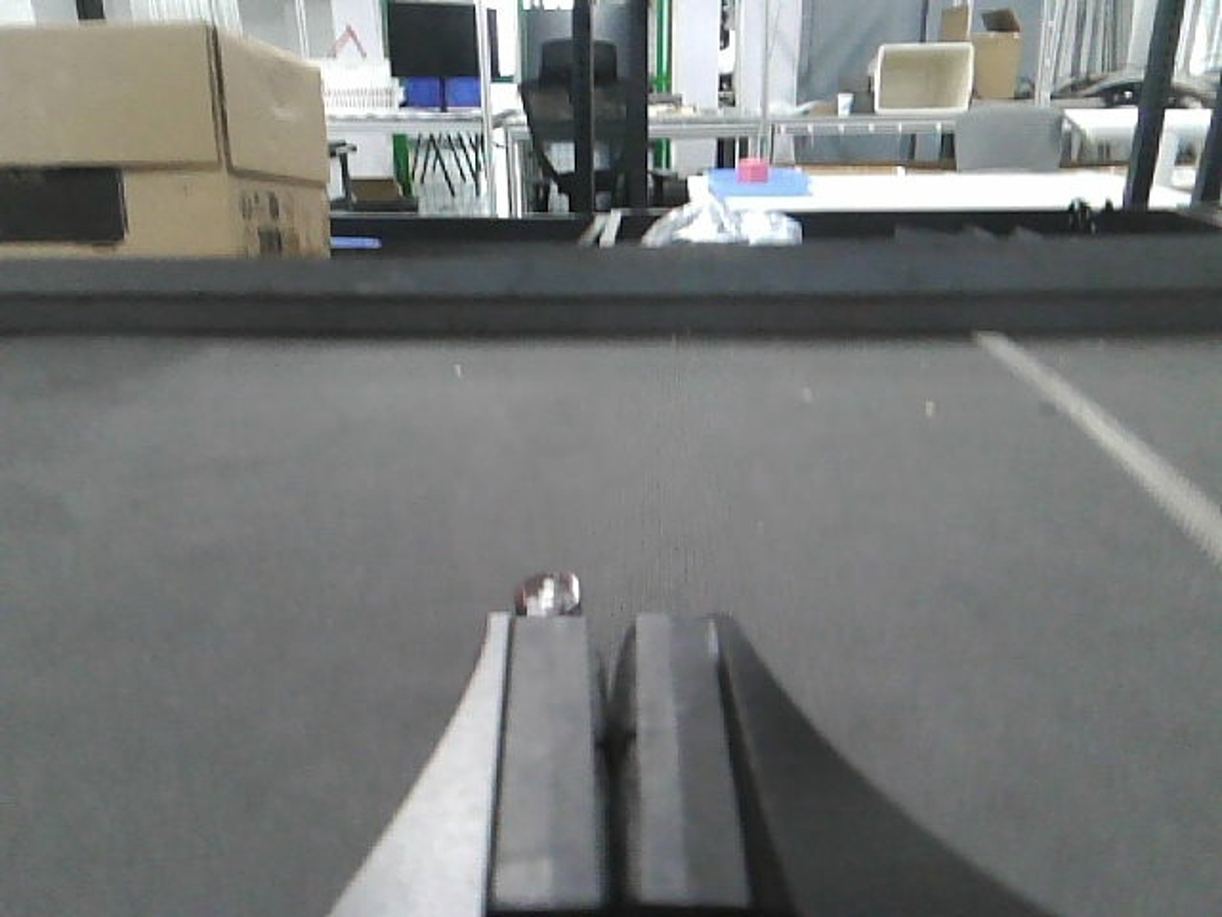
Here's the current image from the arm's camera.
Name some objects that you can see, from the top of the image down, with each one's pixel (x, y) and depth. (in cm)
1. brown cardboard box: [172, 138], 88.6 cm
2. shiny metal ball: [543, 595], 41.0 cm

